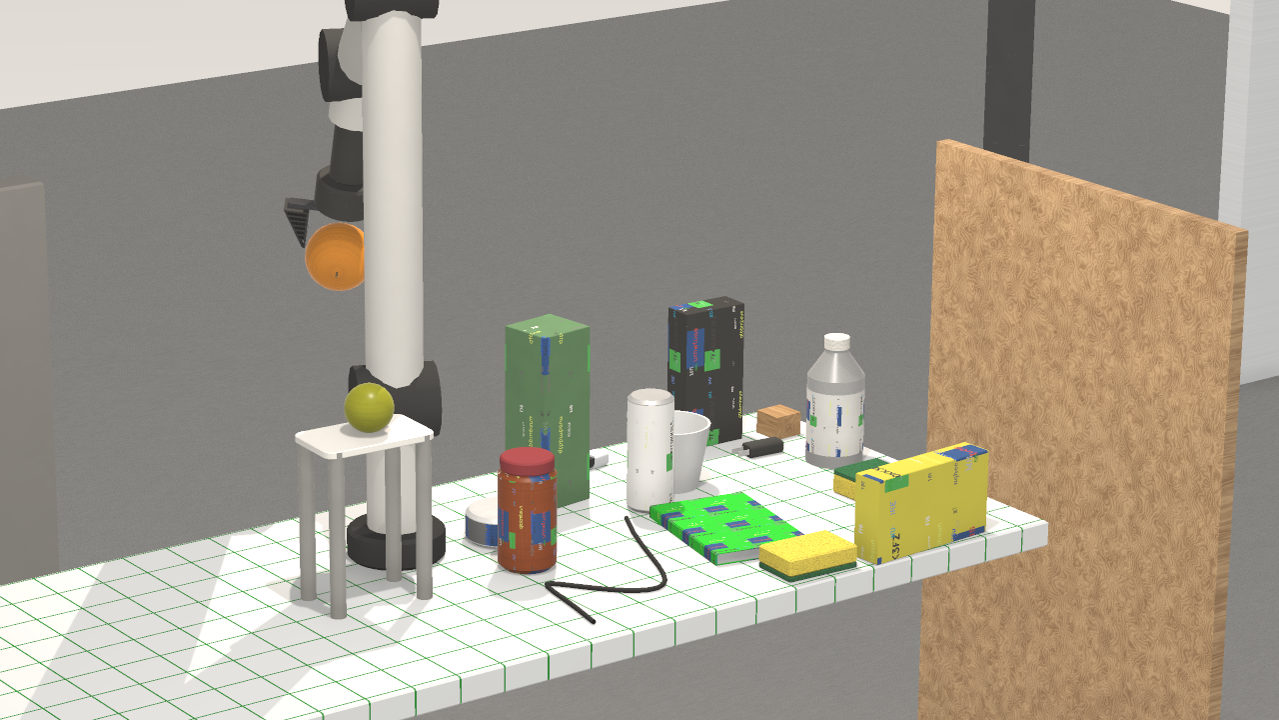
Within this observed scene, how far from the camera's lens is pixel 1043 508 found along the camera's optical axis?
4.68 meters

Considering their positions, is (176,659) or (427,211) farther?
(427,211)

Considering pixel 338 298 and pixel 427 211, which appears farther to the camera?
pixel 427 211

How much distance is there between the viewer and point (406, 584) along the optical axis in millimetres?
4063

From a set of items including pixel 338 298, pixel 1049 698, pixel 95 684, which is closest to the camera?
pixel 95 684

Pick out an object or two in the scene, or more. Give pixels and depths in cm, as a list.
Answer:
- book (722, 526): 420.5 cm
- box (708, 363): 447.9 cm

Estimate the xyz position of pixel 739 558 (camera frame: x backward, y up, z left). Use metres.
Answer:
(-4.138, -0.217, -0.110)

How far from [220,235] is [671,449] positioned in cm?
360.8

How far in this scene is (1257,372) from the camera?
22.502 ft

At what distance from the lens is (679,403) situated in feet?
14.71

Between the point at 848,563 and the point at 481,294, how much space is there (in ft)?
10.84

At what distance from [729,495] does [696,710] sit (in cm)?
113.1

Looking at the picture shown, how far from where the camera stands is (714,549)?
413.4 cm

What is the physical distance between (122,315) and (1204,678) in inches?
126.28

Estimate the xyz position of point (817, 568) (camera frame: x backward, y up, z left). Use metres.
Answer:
(-4.093, -0.225, -0.193)

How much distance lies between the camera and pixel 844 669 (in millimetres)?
5533

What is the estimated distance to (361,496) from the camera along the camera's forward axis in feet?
20.46

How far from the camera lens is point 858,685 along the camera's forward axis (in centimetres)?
547.5
